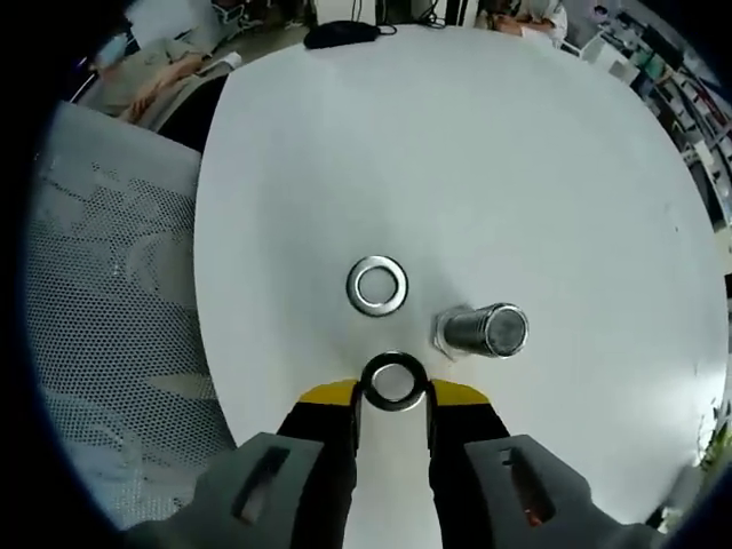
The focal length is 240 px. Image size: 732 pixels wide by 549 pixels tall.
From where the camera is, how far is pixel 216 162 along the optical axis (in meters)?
0.178

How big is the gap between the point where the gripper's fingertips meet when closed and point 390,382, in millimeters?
10

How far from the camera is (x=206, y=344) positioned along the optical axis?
0.140 meters

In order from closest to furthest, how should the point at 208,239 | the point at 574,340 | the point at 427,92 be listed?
the point at 574,340 → the point at 208,239 → the point at 427,92

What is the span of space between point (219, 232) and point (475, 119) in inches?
9.63

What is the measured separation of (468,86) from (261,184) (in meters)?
0.235

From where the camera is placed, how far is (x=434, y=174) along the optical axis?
165 millimetres

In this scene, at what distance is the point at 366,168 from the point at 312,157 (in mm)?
47

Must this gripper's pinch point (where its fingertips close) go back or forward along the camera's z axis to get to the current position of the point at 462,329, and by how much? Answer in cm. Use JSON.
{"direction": "back", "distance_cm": 3.1}

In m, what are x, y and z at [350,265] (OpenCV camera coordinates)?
(-0.021, -0.005, 0.151)

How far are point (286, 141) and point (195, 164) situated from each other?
12.1cm

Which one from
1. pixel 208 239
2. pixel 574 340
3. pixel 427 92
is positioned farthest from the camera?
pixel 427 92

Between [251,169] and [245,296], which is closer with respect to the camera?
[245,296]

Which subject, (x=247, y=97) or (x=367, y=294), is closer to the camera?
(x=367, y=294)

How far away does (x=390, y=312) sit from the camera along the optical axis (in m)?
0.143

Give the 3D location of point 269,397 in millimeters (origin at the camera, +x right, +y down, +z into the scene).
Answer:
(-76, 82, 132)

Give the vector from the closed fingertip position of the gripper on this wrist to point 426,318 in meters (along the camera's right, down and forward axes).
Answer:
(0.014, -0.029, 0.015)

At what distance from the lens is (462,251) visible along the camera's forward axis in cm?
15.1

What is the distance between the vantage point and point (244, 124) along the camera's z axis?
0.189 m

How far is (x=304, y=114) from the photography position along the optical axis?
0.608ft

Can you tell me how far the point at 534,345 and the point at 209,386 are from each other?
0.837 feet

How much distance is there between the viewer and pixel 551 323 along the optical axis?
0.454ft

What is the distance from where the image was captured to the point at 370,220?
0.515 ft

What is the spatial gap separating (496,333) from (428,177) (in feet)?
0.415

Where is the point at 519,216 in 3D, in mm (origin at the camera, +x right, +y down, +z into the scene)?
(100, -43, 156)

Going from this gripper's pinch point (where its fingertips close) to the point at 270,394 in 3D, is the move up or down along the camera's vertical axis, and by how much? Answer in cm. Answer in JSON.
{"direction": "down", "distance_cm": 2.4}

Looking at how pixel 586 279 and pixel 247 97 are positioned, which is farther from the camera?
pixel 247 97
